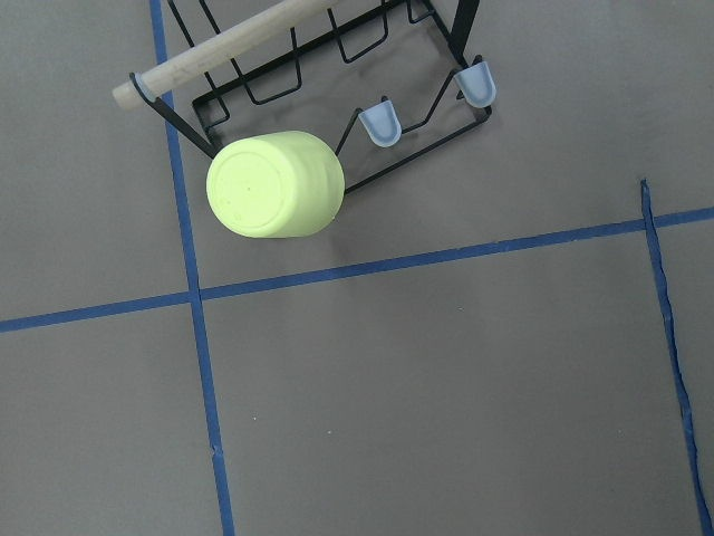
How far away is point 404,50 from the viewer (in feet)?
1.520

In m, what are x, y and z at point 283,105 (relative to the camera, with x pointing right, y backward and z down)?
(-0.066, -0.463, -0.148)

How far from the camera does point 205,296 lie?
45.8 cm

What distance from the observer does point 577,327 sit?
0.448m

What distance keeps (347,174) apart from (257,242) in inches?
3.94

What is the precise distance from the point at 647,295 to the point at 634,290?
0.012 metres

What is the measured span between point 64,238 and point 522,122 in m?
0.421

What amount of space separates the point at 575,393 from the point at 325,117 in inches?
12.76

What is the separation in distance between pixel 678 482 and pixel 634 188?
0.837 feet

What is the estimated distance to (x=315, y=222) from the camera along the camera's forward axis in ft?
1.138

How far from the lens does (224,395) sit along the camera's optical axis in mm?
453

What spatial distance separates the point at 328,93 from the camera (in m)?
0.463

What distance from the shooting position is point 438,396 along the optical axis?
1.471 ft

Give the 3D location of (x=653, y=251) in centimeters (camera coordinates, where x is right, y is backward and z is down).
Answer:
(25.7, -45.0, -1.7)

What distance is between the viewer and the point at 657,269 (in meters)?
0.449

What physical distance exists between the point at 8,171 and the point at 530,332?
0.488m

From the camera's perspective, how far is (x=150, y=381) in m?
0.455

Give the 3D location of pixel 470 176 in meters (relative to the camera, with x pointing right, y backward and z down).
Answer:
(0.099, -0.458, -0.083)
